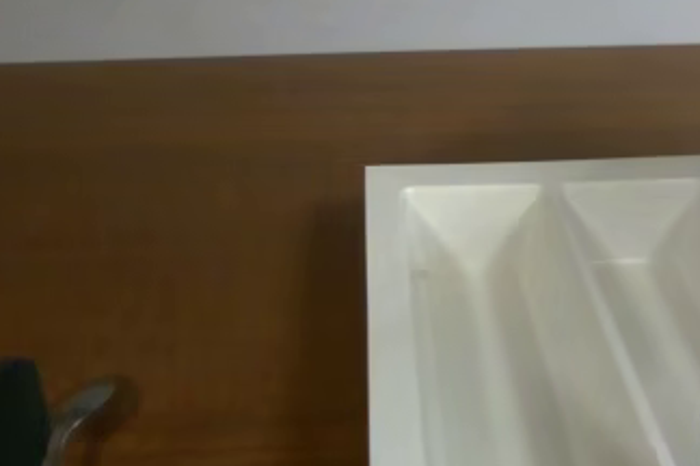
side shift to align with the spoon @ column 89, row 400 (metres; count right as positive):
-0.124
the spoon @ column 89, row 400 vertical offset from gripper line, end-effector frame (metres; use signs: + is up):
-0.156
